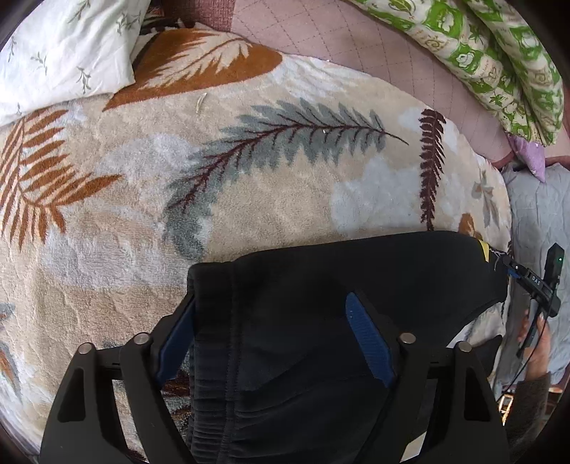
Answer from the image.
Operator: The leaf-patterned blanket at (249, 186) is how far from the camera?
Robot: That's 14.2 cm.
Operator: what is distance of point (133, 114) to the camera
Robot: 12.4 cm, roughly.
